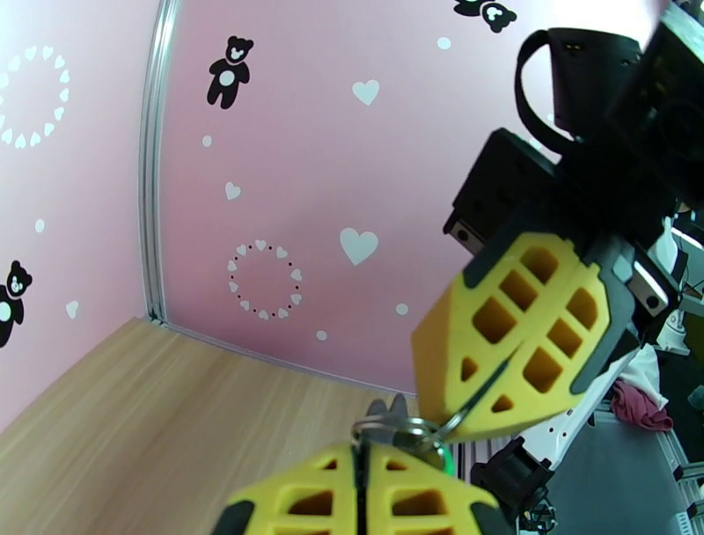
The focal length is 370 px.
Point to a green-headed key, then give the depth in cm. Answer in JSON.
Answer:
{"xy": [445, 458], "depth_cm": 8.3}

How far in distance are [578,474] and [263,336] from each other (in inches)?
27.49

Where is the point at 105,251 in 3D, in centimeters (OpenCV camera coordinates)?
(-52.7, -5.1, 61.2)

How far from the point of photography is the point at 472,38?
0.486 meters

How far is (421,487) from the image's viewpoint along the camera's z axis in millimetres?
69

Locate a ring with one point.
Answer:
[398,434]

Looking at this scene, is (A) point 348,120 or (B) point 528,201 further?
(A) point 348,120

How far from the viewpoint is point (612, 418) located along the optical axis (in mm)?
627

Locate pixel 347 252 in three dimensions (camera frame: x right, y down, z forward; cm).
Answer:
(-2.7, -4.3, 67.1)

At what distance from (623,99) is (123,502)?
58.9 cm

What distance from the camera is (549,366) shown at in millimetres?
88

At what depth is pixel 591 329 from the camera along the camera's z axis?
88 mm

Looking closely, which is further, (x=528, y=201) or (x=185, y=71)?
(x=185, y=71)

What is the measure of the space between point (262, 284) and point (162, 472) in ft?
1.398

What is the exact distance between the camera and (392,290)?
68.2cm

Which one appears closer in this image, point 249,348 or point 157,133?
point 157,133

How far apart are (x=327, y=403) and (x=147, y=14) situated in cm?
86.3

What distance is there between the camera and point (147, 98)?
60.2 centimetres

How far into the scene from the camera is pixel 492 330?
94 mm
